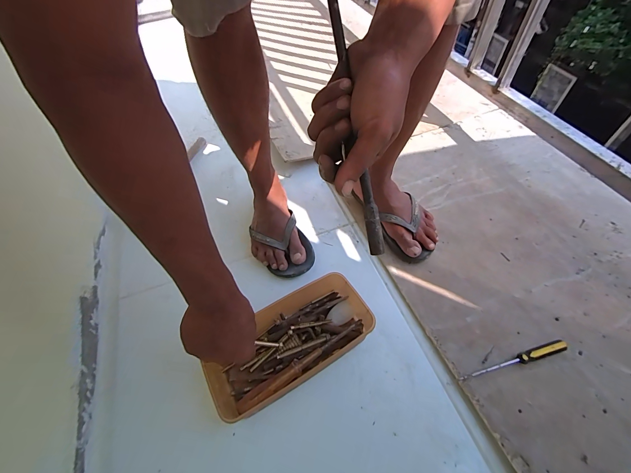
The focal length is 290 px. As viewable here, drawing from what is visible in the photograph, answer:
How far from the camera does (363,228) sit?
63.2 centimetres

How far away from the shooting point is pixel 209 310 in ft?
1.106

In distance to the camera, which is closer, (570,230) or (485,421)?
(485,421)

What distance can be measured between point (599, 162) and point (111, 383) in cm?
94.4

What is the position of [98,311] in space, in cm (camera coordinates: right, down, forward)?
(-39.8, 13.8, 53.1)

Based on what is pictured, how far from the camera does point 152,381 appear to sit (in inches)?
19.43

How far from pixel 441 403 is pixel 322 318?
0.722 feet

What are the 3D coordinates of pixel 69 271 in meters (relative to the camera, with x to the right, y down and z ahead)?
(-0.427, 0.061, 0.504)

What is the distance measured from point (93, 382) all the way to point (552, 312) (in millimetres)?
772

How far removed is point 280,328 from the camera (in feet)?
1.625

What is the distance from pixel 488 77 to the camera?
2.379 ft

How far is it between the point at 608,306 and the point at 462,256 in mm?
243

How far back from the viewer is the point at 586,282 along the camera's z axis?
53.0cm

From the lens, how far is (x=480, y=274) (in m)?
0.555

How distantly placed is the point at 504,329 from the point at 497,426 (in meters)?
0.149

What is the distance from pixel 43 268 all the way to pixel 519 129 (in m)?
1.107

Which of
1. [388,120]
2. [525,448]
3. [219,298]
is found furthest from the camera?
[525,448]

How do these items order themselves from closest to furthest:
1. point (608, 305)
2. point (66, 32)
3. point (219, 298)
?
point (66, 32) → point (219, 298) → point (608, 305)

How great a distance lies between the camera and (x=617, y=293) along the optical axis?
0.513 metres

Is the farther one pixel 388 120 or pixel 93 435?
pixel 93 435

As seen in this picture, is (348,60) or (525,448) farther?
(525,448)

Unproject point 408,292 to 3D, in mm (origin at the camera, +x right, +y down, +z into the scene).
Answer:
(172, 104, 534)

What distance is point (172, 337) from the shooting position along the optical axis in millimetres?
538
